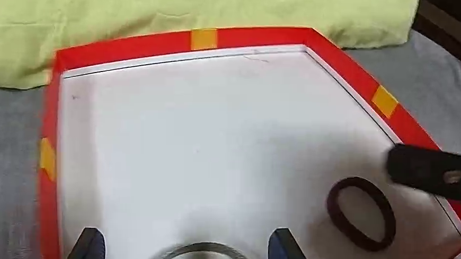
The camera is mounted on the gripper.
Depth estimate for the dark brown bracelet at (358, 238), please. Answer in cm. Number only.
16.7
